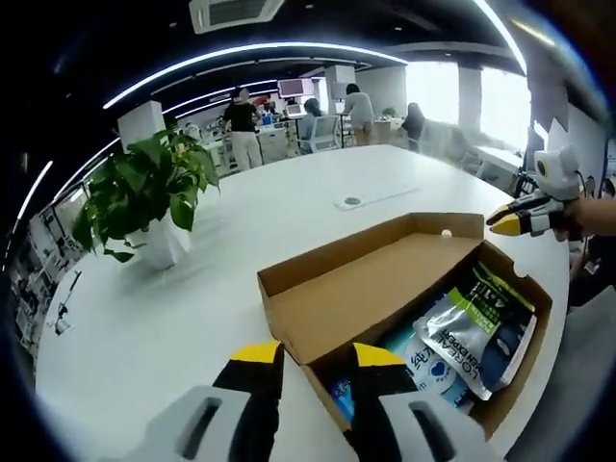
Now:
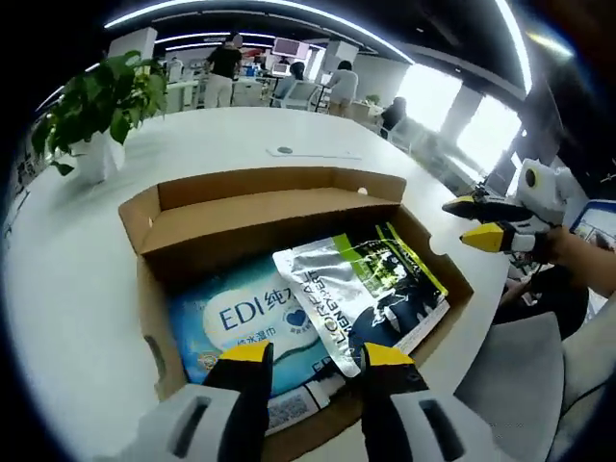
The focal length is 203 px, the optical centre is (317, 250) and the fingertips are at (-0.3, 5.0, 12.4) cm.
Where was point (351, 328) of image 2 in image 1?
[480, 364]
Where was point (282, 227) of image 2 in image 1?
[413, 302]
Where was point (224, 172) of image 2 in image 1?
[318, 248]
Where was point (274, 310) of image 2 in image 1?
[421, 369]
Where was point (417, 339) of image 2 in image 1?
[520, 356]
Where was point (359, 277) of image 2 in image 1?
[475, 321]
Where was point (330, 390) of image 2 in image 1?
[464, 414]
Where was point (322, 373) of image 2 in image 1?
[460, 403]
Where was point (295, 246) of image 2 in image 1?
[425, 313]
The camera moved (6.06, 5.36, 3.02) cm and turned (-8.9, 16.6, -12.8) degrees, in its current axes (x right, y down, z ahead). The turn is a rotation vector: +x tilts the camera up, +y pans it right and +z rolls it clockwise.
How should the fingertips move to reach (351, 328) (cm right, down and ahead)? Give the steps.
In image 1: (480, 364)
Lens distortion: too large to triangulate
Depth by eye ≈ 14.5 cm
Right of the camera ≈ 2.6 cm
Down from the camera ≈ 5.9 cm
From the fingertips = (right, down, depth) - fingertips = (2.6, 5.9, 14.5) - (-0.3, 5.0, 12.4) = (2.9, 0.9, 2.1) cm
Would the fingertips close on that exact spot? no
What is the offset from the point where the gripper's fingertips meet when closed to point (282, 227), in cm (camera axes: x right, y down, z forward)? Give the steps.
In image 1: (413, 302)
Lens distortion: too large to triangulate
Depth by eye ≈ 17.2 cm
Right of the camera = (x - centre x) · depth / focal length = (282 - 317) · 17.2 / 203 = -3.0 cm
Down from the camera = (y - centre y) · depth / focal length = (227 - 250) · 17.2 / 203 = -1.9 cm
From the fingertips = (right, down, depth) - fingertips = (-3.0, -1.9, 17.2) - (-0.3, 5.0, 12.4) = (-2.7, -6.9, 4.8) cm
Would the fingertips close on that exact spot? no
